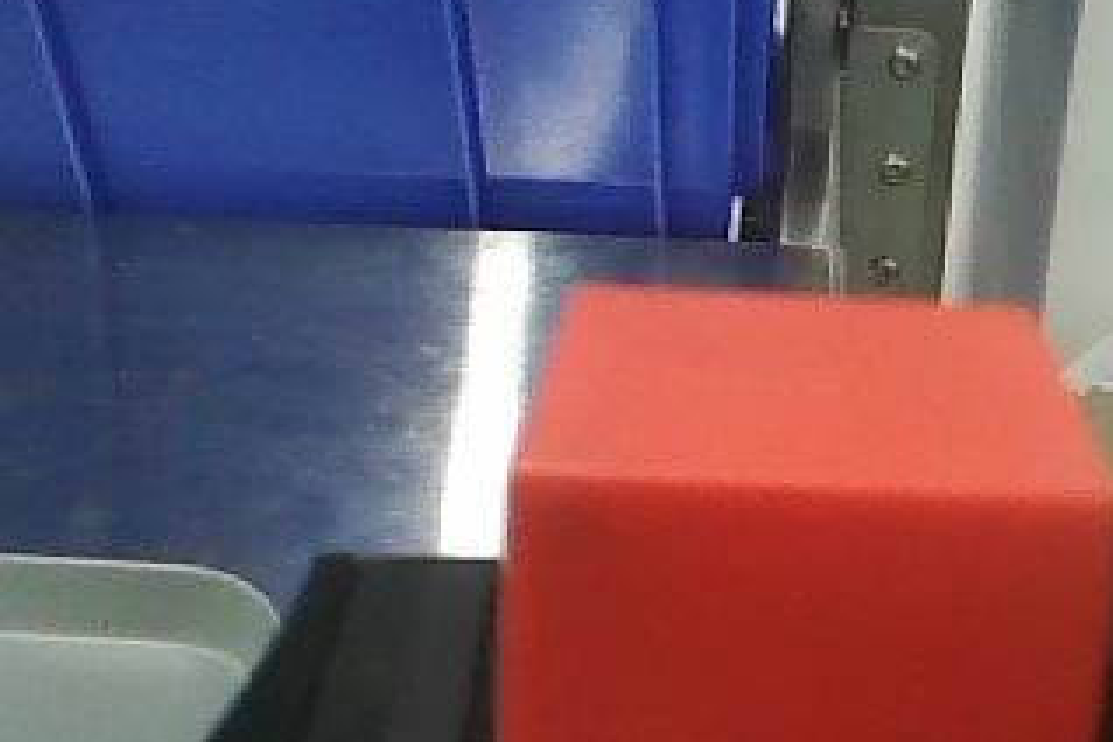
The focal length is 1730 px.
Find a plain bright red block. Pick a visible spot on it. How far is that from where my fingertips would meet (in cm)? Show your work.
Where the fingertips would meet: at (786, 631), depth ≈ 12.0 cm
Plain bright red block: at (810, 561), depth ≈ 9.1 cm
Forward = object depth - fingertip depth = 9.1 - 12.0 = -2.9 cm
Right of the fingertips ≈ 0.1 cm
Down from the fingertips ≈ -1.1 cm
Straight-line distance = √(forward² + right² + down²) = √((-2.9)² + 0.1² + (-1.1)²) = 3.1 cm
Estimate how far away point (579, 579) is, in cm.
9.1
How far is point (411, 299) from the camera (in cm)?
54.4
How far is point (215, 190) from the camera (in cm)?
59.2
